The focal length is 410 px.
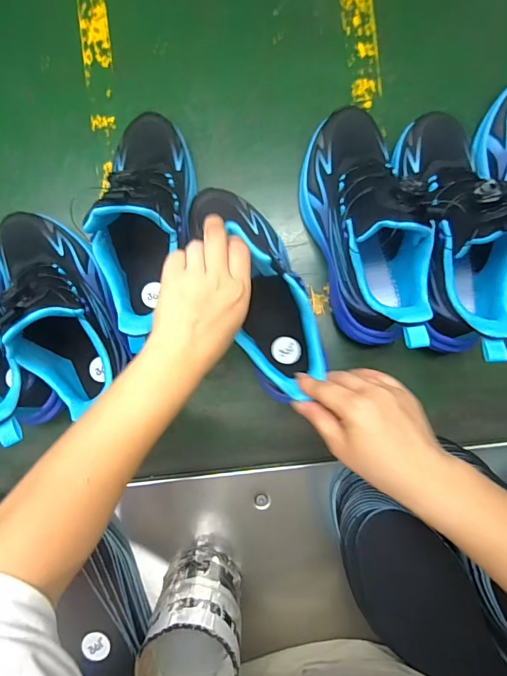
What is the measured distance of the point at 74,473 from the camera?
0.801 ft

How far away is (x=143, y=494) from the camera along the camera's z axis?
0.68 meters

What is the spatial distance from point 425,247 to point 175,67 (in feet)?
1.15

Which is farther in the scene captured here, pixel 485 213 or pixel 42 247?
pixel 42 247

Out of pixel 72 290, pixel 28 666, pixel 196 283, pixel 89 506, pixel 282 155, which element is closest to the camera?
pixel 28 666

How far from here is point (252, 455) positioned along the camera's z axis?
1.510ft

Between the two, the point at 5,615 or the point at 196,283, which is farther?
the point at 196,283

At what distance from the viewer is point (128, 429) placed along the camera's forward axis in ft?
0.89

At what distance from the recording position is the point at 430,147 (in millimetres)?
425

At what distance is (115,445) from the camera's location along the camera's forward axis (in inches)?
10.33

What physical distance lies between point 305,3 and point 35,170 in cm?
36.3

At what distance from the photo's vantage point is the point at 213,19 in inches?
18.92

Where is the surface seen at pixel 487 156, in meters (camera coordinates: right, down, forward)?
(0.245, -0.189, 0.453)

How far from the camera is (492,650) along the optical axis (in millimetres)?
309

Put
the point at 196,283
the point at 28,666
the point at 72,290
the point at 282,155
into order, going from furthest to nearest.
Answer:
the point at 282,155 → the point at 72,290 → the point at 196,283 → the point at 28,666

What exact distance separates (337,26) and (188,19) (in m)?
0.17

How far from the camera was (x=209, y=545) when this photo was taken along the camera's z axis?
0.44 metres

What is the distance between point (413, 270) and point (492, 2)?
13.75 inches

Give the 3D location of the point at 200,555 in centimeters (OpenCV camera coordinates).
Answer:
(-5.6, 22.7, 41.6)

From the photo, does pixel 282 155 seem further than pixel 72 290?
Yes

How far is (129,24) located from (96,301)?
33.3 centimetres

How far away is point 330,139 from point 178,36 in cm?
22.5

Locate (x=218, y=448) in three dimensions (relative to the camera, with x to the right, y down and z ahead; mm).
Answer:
(-40, 125, 454)
